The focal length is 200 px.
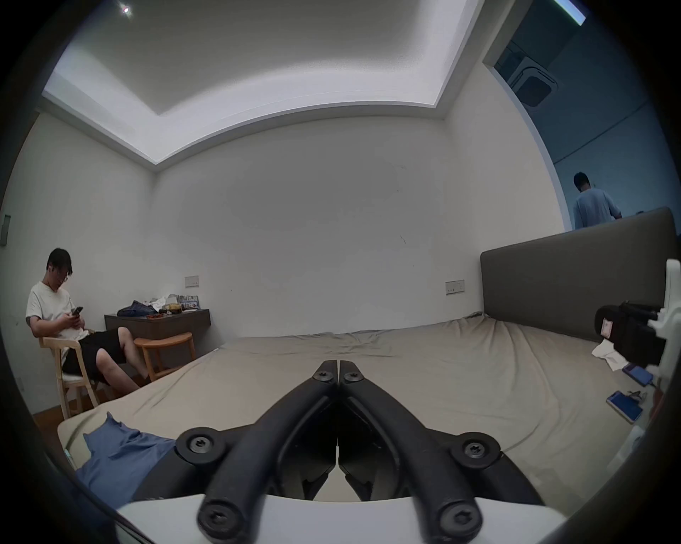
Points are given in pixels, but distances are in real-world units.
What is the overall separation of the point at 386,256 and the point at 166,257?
205.1 cm

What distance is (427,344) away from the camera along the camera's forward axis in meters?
0.982

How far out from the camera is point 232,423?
0.425 m

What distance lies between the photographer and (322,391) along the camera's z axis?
0.077 metres

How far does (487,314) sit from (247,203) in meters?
2.128

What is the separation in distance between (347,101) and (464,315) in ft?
6.767

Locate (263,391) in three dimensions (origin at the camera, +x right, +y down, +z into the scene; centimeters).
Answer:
(-29.2, 44.4, 63.8)

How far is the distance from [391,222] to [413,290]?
524 mm

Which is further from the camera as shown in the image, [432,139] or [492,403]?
[432,139]

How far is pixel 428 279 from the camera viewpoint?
4.630 ft

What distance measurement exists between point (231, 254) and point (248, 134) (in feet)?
3.957

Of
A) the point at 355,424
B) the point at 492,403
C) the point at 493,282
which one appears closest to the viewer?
the point at 355,424

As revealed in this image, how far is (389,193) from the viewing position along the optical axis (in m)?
1.447

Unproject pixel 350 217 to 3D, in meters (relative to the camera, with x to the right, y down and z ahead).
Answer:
(0.071, -0.412, 1.453)

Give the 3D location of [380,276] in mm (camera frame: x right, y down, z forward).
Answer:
(286, 22, 1429)

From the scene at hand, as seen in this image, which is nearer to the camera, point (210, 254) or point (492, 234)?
point (492, 234)

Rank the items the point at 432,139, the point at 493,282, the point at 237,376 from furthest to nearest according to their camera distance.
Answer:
the point at 432,139
the point at 493,282
the point at 237,376

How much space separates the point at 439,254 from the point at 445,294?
0.309 m

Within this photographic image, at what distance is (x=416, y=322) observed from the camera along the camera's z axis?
1403 mm

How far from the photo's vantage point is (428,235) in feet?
4.666

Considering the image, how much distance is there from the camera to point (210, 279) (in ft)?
4.852

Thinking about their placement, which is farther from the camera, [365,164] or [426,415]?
[365,164]

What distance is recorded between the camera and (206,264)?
1.486m
